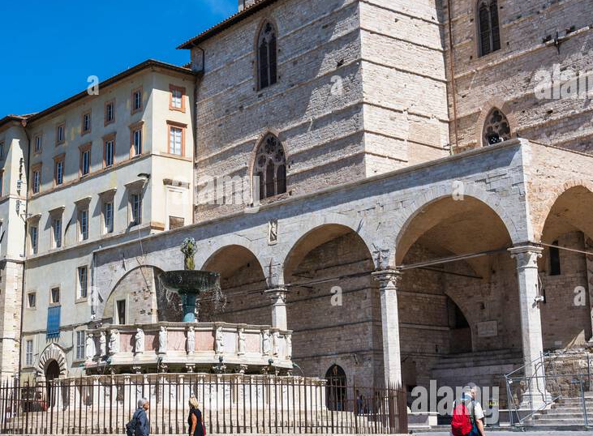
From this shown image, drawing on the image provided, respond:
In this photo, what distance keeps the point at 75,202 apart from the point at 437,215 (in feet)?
69.8

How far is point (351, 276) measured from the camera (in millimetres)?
31966

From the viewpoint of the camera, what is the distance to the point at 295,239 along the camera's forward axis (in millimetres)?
28904

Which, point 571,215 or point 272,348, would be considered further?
point 571,215

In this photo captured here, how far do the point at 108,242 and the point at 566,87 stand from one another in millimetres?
20242

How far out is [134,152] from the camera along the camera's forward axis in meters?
39.6

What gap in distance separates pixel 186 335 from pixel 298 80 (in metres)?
17.5

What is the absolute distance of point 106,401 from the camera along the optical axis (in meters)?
18.0

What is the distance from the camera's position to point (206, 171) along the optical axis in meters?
39.5

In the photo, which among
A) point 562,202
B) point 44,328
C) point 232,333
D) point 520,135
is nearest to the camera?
point 232,333

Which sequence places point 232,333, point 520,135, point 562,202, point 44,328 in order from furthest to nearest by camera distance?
point 44,328 → point 520,135 → point 562,202 → point 232,333

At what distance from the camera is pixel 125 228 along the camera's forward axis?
1531 inches

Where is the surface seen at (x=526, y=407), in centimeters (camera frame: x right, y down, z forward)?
(547, 452, 2196)

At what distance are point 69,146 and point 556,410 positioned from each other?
1154 inches

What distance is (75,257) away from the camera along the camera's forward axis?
4104 centimetres

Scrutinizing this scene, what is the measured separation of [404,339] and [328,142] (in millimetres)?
7737

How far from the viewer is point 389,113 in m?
32.9

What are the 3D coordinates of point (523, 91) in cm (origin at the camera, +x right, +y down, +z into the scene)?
(770, -430, 3152)

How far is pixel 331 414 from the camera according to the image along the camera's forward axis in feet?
58.6

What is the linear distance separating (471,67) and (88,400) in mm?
21308

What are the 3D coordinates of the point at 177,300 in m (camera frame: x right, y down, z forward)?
(-4.61, 3.19, 34.47)

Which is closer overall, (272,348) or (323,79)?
(272,348)
